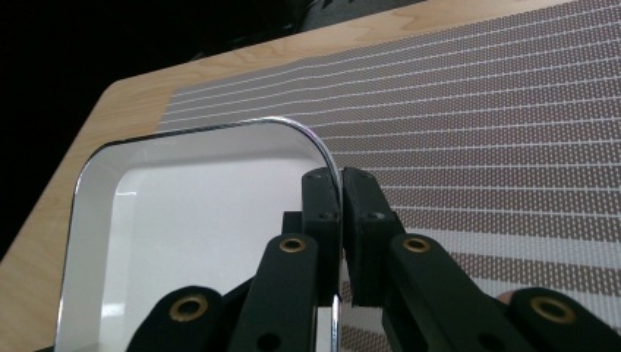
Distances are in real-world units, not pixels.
dist the spot at pixel (x=577, y=59) to the spot at pixel (x=598, y=209): 89 millimeters.
Distance (the spot at pixel (x=113, y=279), the spot at pixel (x=457, y=129)): 211 millimeters.
the spot at pixel (x=122, y=223) ↔ the spot at pixel (x=218, y=27) distance: 1301 millimeters.
depth margin the spot at pixel (x=122, y=223) over the spot at pixel (x=598, y=209): 36 millimeters.
shallower of the spot at pixel (x=113, y=279) and the spot at pixel (x=218, y=27): The spot at pixel (x=113, y=279).
lens-to-spot at pixel (x=577, y=59) distance: 177 millimeters.
